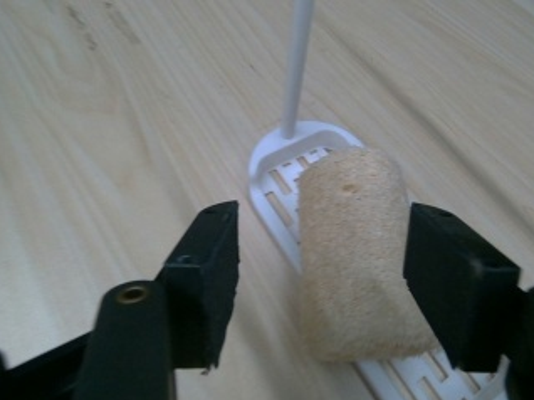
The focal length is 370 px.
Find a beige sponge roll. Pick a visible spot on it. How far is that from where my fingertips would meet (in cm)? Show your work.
Where the fingertips would meet: pixel (315, 222), depth ~ 11.2 cm
Beige sponge roll: pixel (365, 323), depth ~ 13.1 cm
Forward = object depth - fingertip depth = 13.1 - 11.2 = 1.9 cm
Right of the fingertips ~ 1.9 cm
Down from the fingertips ~ 3.7 cm
Total distance = sqrt(forward**2 + right**2 + down**2) = sqrt(1.9**2 + 1.9**2 + 3.7**2) = 4.6 cm
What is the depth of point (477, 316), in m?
0.071
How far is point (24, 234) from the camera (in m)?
0.175
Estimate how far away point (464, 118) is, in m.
0.239
